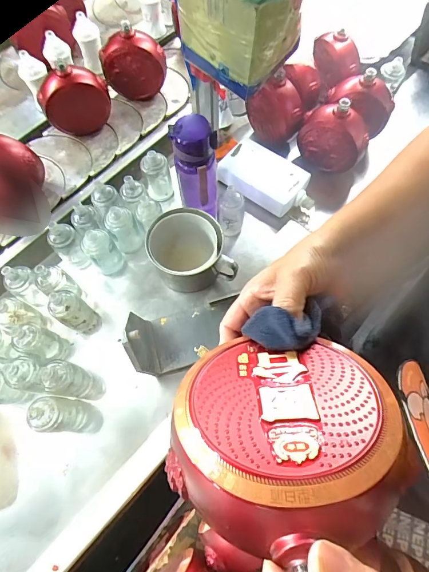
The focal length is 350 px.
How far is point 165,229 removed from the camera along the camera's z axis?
0.672m

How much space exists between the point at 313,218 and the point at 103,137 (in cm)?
51.6

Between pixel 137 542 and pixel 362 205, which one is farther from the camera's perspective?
pixel 137 542

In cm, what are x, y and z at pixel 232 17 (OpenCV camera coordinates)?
(2.2, -32.1, 41.8)

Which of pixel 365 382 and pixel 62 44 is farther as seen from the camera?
pixel 62 44

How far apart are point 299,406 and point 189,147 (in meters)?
0.455

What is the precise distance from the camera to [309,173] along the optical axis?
72.1 cm

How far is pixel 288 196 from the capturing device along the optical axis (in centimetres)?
71.2

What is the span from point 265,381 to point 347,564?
0.314 feet

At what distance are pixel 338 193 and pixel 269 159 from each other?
0.540 ft

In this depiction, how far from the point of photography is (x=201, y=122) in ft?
1.760

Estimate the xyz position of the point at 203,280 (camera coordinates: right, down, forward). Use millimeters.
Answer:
(-21, -11, 678)

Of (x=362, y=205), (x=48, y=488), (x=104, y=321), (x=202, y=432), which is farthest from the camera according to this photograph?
(x=104, y=321)

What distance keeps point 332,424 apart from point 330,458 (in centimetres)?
2.0

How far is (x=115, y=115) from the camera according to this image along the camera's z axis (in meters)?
0.817

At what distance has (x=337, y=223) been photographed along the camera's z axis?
0.300 m

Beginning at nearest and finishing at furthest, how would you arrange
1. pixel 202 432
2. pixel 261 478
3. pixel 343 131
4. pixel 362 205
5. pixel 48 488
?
pixel 261 478
pixel 202 432
pixel 362 205
pixel 48 488
pixel 343 131

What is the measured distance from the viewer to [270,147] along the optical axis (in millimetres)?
764

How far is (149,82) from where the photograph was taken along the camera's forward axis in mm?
808

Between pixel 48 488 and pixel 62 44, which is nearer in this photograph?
pixel 48 488

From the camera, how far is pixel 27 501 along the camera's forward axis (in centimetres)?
57.6

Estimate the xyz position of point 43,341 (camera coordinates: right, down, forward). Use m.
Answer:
(-0.295, 0.095, 0.601)

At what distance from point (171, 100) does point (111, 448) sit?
0.776 metres
